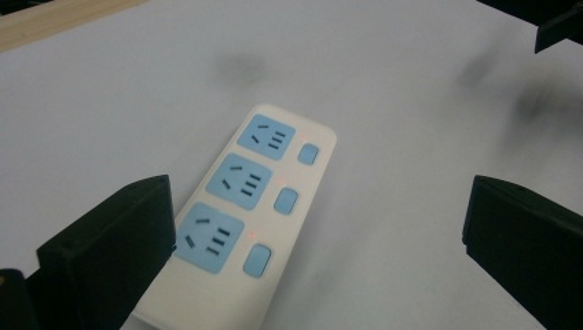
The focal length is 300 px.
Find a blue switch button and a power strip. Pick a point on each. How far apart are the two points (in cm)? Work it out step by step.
Blue switch button: pixel (257, 257), depth ≈ 16.9 cm
Power strip: pixel (239, 219), depth ≈ 18.1 cm
Offset in the image plane ≈ 2.3 cm
Depth offset = 18.1 − 16.9 = 1.2 cm
Straight-line distance = √(offset in the image plane² + depth offset²) = √(2.3² + 1.2²) = 2.6 cm
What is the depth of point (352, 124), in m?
0.277
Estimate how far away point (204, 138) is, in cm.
24.7
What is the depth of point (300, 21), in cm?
36.4
